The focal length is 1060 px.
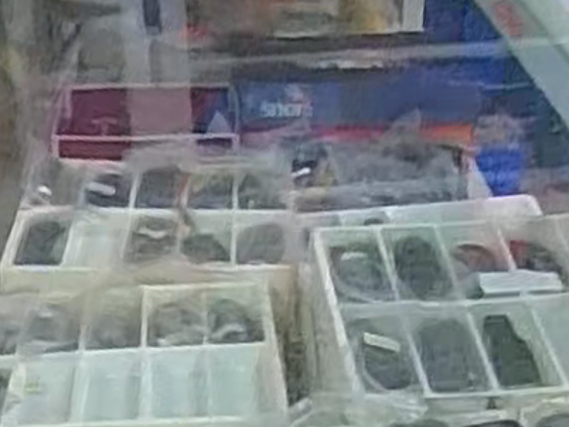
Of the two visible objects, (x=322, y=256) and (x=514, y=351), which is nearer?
(x=514, y=351)

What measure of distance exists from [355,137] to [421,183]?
0.091 metres

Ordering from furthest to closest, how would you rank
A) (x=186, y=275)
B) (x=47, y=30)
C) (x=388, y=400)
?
(x=47, y=30) → (x=186, y=275) → (x=388, y=400)

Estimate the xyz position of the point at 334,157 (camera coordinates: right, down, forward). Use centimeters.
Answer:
(5.3, -6.0, 113.2)

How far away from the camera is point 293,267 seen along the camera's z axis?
0.865 m

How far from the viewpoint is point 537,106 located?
2.180 metres

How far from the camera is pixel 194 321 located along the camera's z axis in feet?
2.602

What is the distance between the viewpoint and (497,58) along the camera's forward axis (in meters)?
2.013

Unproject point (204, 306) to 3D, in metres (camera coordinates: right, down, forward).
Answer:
(-0.064, 0.074, 0.837)

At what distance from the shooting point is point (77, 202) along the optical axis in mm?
917

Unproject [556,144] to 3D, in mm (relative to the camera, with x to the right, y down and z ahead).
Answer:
(561, -142, 2220)

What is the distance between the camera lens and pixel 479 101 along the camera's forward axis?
2.054 meters

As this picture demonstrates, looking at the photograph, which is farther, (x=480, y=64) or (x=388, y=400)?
(x=480, y=64)

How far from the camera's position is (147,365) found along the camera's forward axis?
0.764m

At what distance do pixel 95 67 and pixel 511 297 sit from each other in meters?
0.947

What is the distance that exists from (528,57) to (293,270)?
0.927ft

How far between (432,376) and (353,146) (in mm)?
483

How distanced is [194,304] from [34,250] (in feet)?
0.469

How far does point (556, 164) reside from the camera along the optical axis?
2.268 metres

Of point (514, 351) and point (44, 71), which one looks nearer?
point (514, 351)

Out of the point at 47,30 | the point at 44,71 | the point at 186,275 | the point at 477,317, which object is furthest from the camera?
the point at 44,71

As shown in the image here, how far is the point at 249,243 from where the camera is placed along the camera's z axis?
89.2 cm
